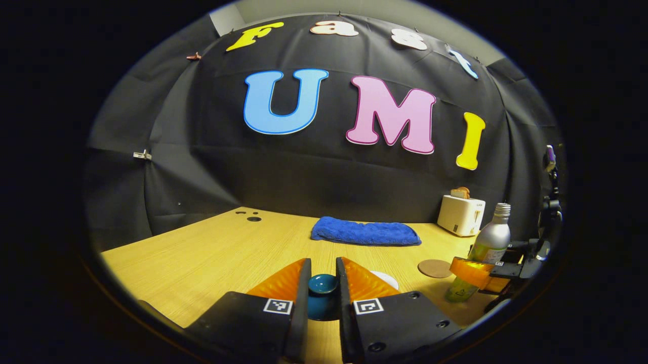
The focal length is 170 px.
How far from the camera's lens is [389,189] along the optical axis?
60.1cm

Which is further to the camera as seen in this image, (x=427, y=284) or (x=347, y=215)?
(x=347, y=215)

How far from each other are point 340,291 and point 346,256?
306mm

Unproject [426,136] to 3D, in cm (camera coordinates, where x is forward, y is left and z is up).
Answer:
(51.8, -40.4, 22.9)

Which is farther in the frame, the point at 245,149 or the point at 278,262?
the point at 245,149

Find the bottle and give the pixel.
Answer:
(485,258)

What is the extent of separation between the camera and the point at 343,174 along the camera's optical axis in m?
0.59

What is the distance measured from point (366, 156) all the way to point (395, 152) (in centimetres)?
11.5

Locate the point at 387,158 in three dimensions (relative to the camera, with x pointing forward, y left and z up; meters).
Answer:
(0.565, -0.237, 0.120)

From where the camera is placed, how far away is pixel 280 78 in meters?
0.48

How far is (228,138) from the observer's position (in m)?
0.56

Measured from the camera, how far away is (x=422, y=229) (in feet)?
1.88

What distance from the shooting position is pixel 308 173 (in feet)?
1.97

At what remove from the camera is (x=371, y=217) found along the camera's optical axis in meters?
0.64

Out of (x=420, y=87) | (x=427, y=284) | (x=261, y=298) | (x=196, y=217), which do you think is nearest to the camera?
(x=261, y=298)

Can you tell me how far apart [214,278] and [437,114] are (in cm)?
90.5

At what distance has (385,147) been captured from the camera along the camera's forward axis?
0.55 metres

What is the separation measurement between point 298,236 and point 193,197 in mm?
551
